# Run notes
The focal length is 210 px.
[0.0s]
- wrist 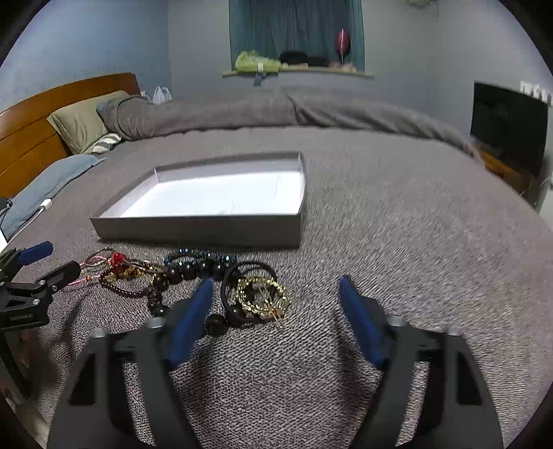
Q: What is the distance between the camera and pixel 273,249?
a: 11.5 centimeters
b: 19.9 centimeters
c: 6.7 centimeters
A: b
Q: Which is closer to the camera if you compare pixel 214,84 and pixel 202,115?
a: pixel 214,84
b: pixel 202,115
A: b
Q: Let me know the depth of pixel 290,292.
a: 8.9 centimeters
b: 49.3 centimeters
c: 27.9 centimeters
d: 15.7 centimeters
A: d
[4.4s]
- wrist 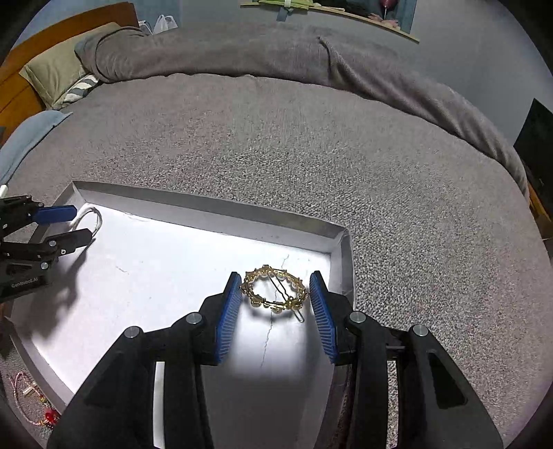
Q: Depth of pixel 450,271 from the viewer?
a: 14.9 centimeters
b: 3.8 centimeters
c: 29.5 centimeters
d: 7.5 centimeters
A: a
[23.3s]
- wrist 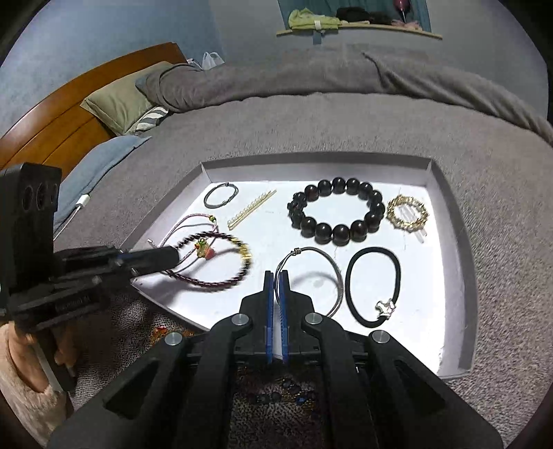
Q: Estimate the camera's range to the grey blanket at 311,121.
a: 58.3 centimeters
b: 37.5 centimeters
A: b
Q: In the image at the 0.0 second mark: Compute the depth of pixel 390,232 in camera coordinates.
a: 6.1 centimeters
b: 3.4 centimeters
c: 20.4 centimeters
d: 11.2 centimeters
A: c
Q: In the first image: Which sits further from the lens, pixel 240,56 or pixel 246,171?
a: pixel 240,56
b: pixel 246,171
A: a
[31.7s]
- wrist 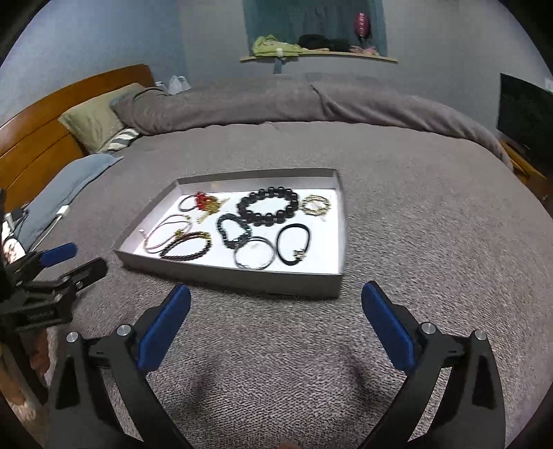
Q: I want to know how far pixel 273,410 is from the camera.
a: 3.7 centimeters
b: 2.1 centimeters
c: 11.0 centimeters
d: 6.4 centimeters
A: c
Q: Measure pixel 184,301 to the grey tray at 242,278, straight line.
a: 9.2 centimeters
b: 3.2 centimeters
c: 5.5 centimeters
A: a
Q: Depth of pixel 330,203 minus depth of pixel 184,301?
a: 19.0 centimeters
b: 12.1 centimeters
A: a
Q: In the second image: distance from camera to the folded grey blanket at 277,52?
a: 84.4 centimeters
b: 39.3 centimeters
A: b
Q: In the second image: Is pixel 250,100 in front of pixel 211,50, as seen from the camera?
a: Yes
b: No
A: a
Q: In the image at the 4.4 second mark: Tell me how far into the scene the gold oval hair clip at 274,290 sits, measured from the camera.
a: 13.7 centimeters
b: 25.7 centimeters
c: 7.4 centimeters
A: a
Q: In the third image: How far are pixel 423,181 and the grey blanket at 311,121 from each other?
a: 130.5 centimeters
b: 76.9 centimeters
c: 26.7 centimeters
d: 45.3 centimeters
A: c
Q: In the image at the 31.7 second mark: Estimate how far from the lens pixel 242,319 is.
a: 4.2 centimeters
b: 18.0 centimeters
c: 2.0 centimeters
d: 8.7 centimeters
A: b
